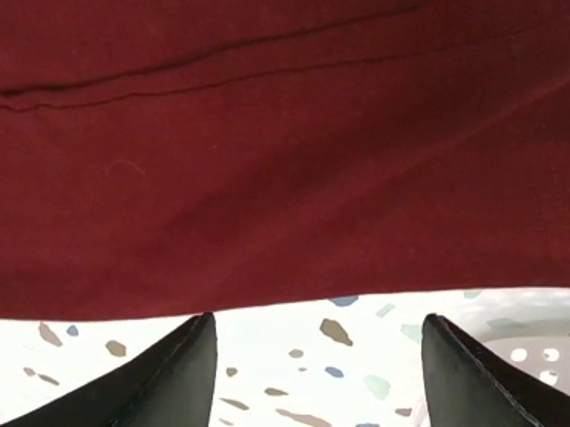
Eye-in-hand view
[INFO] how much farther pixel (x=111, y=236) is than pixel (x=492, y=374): 15.7 cm.
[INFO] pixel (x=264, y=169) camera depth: 20.4 cm.
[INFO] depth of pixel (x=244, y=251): 23.0 cm.
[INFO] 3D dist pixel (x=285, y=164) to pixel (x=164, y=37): 5.3 cm.
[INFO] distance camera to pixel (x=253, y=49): 17.8 cm.
